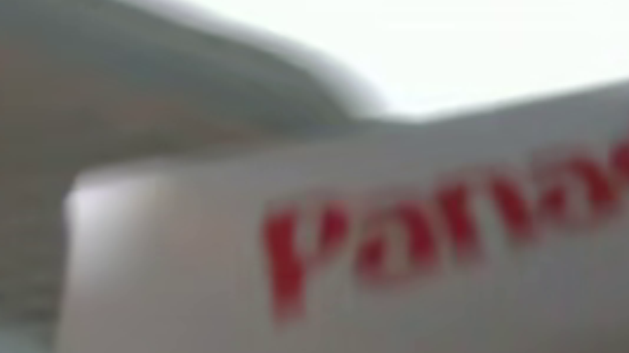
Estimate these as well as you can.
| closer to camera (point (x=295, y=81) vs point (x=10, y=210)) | point (x=295, y=81) |
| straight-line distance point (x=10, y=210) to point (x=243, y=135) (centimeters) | 15.0 |
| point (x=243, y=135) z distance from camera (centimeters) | 35.3 |
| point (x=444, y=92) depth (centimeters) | 65.7 |
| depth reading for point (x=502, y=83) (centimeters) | 63.3 |
